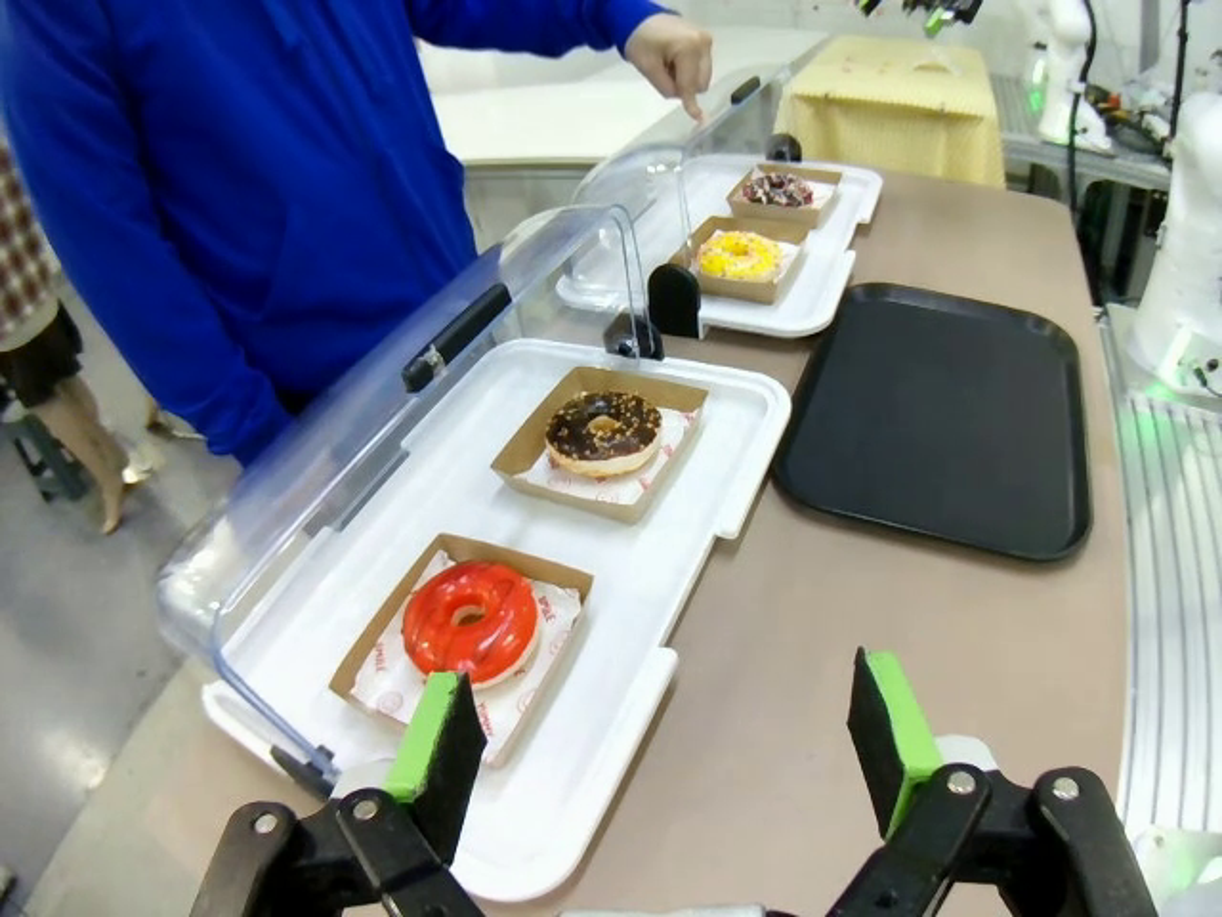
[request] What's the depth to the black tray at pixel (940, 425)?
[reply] I'd say 554 mm.
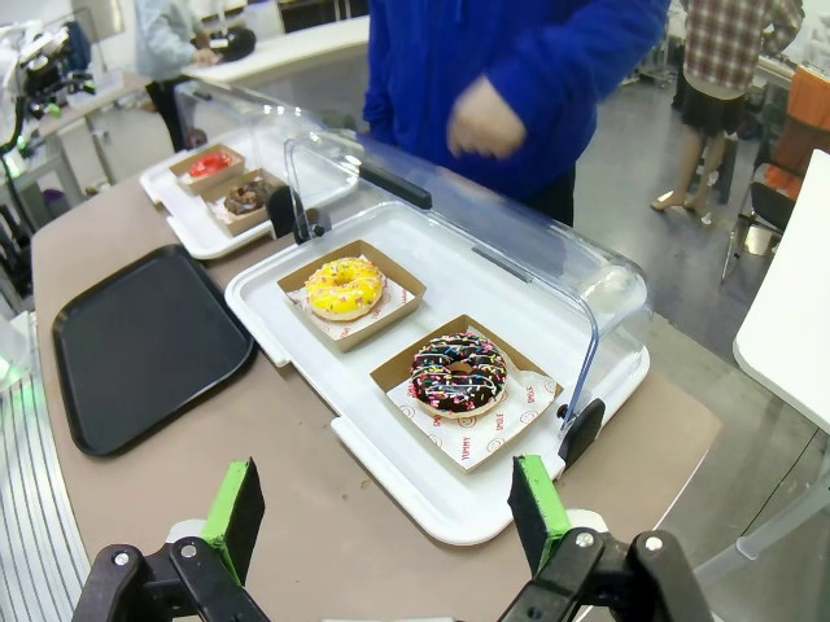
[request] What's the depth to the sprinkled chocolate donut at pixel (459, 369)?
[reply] I'd say 443 mm.
